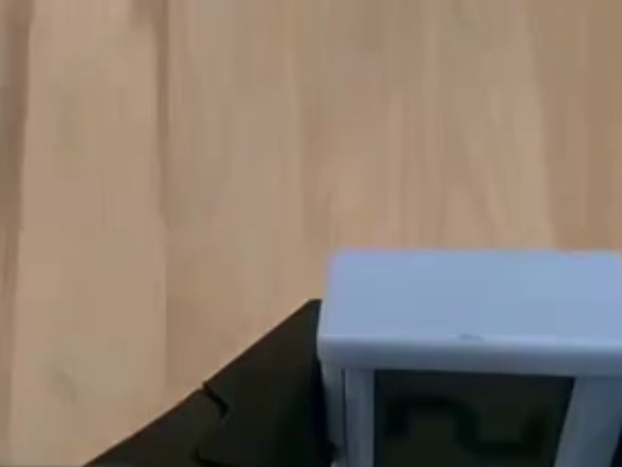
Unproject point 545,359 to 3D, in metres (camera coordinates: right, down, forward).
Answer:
(0.024, 0.013, 0.073)

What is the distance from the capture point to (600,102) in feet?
0.896

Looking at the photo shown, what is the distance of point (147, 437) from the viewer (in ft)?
0.219

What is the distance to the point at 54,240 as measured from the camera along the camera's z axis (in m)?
0.246

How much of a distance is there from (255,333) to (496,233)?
0.093 m

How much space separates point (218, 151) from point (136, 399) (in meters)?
0.087

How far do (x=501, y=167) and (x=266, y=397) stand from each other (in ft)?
0.685

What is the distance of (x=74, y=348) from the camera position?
23.8cm

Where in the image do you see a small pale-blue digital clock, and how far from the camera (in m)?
[488,412], 0.079 m

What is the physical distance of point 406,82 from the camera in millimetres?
268

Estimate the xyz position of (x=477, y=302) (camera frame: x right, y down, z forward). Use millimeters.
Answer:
(18, 8, 78)

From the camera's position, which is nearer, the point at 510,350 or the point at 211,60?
the point at 510,350

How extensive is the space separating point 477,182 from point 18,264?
0.160m

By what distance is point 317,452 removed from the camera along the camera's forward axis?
0.273ft

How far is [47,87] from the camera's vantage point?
0.257 m

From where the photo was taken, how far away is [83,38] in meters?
0.262

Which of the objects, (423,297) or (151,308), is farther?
(151,308)
